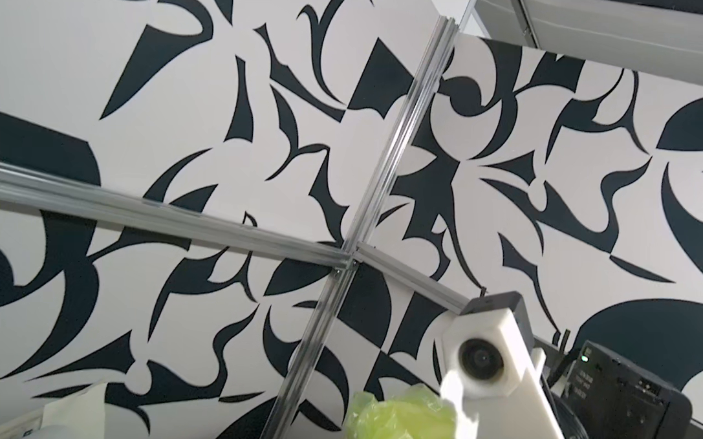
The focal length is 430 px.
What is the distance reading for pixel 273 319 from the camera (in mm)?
870

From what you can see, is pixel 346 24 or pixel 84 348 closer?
pixel 84 348

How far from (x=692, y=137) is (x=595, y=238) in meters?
0.216

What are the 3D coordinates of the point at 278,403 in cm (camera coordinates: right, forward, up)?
(-14.2, 95.4, -36.2)

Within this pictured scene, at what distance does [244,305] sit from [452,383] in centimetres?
65.5

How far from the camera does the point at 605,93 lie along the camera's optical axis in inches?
27.66

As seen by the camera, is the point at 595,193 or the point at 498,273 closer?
the point at 595,193

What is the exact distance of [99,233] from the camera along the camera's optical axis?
1.981ft

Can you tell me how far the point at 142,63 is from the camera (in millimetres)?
565

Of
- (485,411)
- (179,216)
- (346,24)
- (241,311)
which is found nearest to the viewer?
(485,411)

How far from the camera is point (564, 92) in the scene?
0.749 m

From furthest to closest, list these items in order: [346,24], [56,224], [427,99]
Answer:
1. [427,99]
2. [346,24]
3. [56,224]

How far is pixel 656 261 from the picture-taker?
60.1 cm

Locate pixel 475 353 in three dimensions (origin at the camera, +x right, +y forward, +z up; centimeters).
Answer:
(5.7, 19.0, -5.7)

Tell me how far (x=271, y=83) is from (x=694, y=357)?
0.734 meters

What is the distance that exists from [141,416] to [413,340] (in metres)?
0.444

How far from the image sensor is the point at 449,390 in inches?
7.69

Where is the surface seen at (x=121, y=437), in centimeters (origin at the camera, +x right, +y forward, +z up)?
(-32.7, 72.7, -30.4)

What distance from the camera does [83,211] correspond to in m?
0.558

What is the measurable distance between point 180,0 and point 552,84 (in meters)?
0.605

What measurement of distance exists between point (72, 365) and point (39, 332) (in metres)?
0.066

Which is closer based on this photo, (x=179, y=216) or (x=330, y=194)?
(x=179, y=216)

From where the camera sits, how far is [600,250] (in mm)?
654
